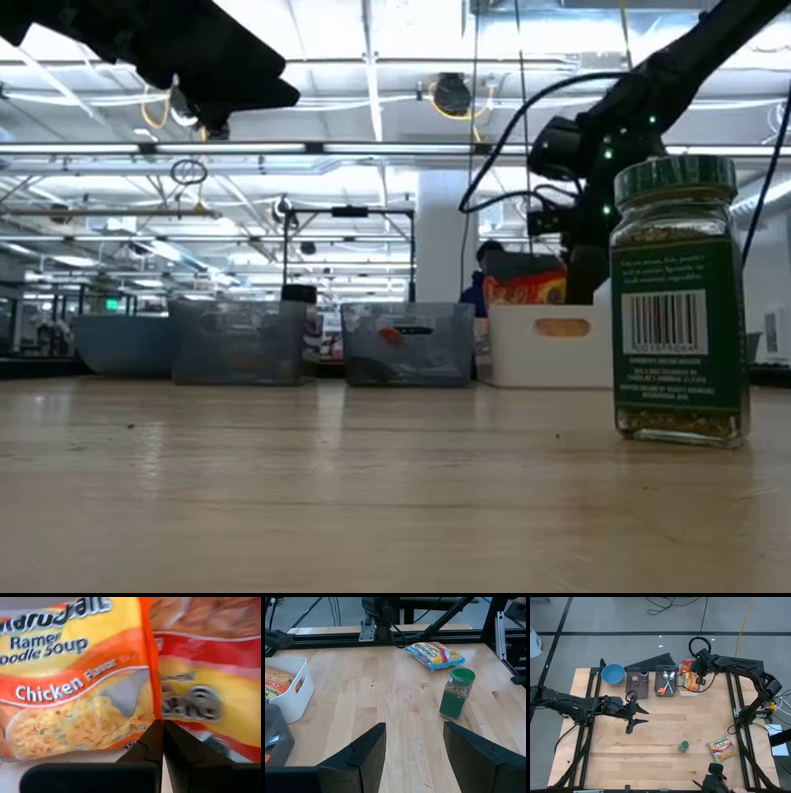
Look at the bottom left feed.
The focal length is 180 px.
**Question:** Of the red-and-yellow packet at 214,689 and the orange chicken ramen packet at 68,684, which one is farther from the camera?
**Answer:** orange chicken ramen packet

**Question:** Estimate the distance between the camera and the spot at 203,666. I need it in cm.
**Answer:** 9.5

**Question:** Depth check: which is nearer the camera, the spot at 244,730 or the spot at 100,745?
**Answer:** spot at 244,730

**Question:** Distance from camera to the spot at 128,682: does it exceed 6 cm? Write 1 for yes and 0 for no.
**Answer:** 1

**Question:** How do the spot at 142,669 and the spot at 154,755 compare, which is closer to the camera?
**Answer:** spot at 154,755

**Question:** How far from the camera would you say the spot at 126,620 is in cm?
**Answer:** 10.6

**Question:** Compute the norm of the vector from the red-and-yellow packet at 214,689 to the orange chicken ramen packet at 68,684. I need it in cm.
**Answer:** 8.8

